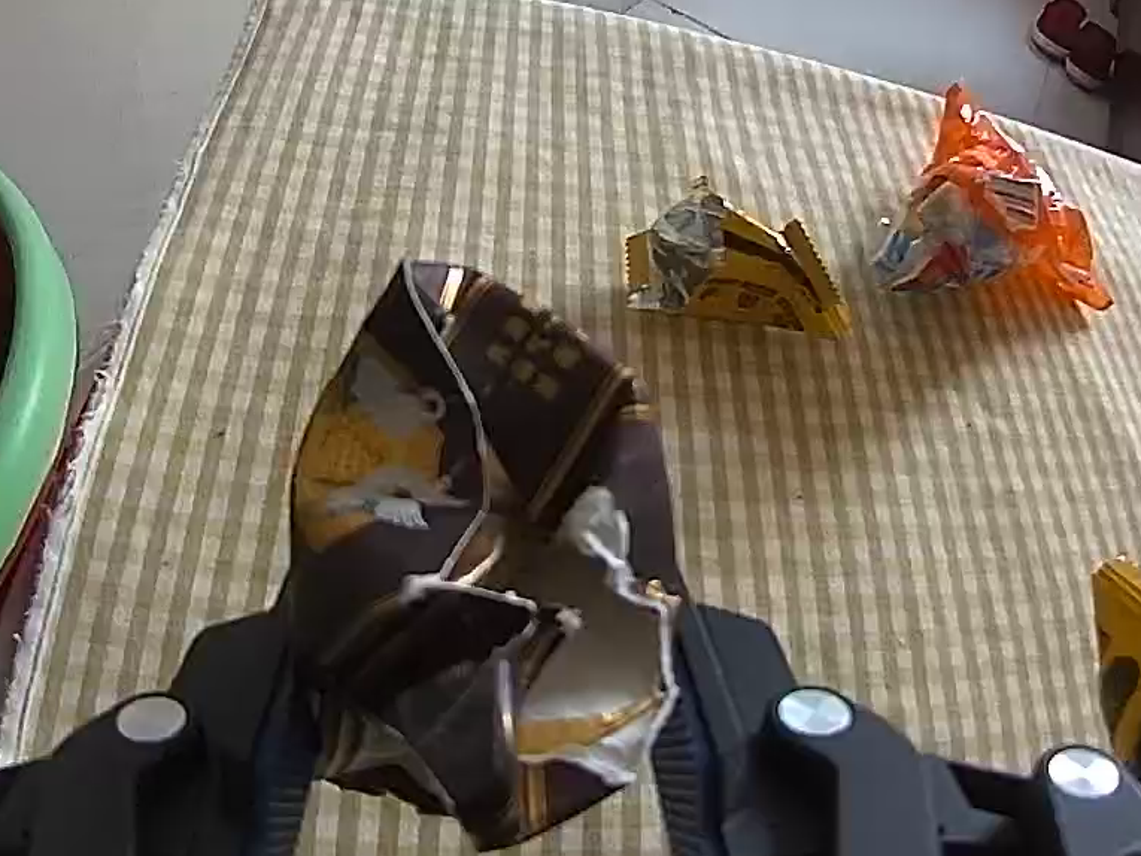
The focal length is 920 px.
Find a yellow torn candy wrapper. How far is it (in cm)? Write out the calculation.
Location: (704, 261)
Opposite edges: (629, 236), (824, 265)
Size in pixels = √((824 − 629)² + (265 − 236)²) = 197 px
Actual size ≈ 6.7 cm
Distance = focal length × actual size ÷ size in pixels = 920 × 6.7 ÷ 197 = 31.3 cm
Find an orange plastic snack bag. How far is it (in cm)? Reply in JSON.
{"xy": [986, 214], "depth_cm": 29.1}
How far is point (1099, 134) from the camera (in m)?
1.25
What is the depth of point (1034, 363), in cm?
31.9
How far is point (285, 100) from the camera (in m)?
0.35
